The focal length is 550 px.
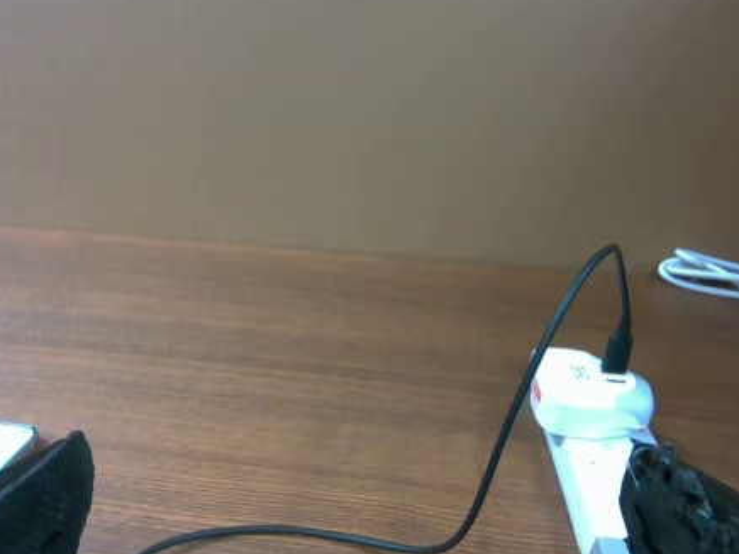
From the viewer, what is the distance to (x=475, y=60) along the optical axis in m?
0.550

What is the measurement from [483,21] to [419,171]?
0.534 ft

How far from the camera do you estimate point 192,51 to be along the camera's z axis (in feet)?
1.826

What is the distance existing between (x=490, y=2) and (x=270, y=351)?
0.390m

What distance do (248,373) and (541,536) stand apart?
23.3 cm

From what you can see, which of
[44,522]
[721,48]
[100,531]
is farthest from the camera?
[721,48]

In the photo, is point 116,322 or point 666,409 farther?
point 116,322

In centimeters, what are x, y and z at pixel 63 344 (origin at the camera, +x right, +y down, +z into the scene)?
(-24.8, 5.5, 44.0)

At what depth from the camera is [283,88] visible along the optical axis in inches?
22.43

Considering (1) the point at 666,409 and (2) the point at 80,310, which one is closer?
(1) the point at 666,409

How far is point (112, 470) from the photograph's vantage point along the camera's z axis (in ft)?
1.078

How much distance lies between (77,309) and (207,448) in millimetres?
227

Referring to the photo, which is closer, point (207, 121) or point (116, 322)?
point (116, 322)

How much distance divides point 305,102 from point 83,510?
532 mm

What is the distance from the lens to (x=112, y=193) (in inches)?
24.75

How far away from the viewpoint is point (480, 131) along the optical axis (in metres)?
0.582

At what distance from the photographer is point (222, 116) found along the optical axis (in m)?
0.584

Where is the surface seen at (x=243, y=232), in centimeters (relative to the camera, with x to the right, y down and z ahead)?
(-14.9, -5.2, 64.3)

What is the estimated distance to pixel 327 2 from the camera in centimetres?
53.2

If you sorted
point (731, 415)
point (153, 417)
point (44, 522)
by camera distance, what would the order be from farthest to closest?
point (731, 415) → point (153, 417) → point (44, 522)

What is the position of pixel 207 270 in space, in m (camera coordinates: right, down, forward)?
(-0.171, -0.007, 0.578)

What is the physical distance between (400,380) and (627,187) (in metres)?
0.358

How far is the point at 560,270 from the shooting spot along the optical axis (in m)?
0.636
